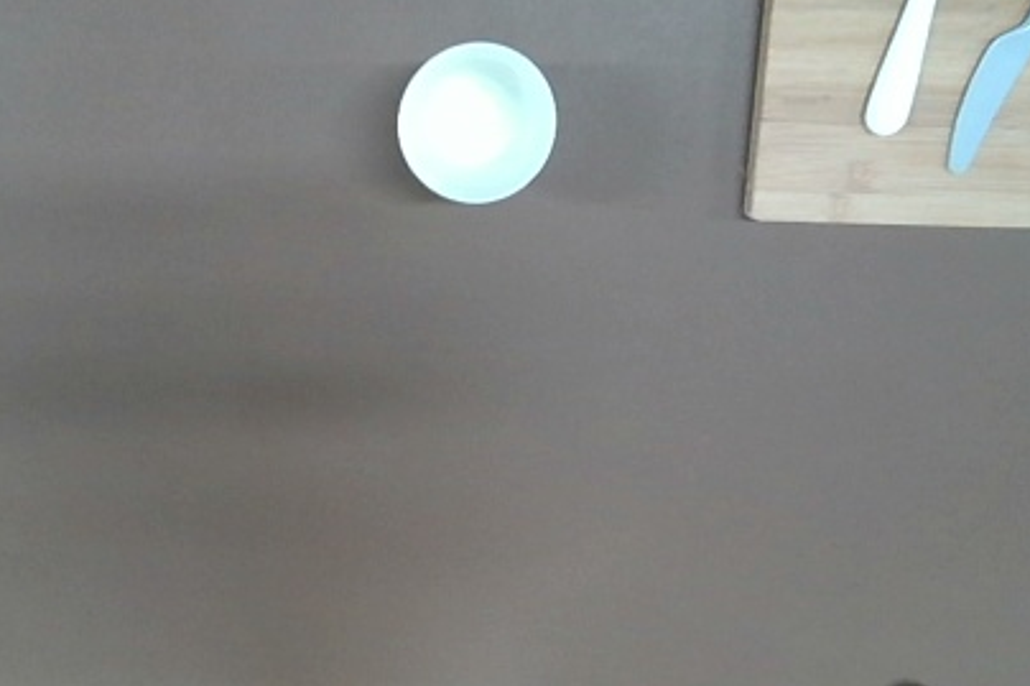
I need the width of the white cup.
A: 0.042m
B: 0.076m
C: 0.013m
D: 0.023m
B: 0.076m
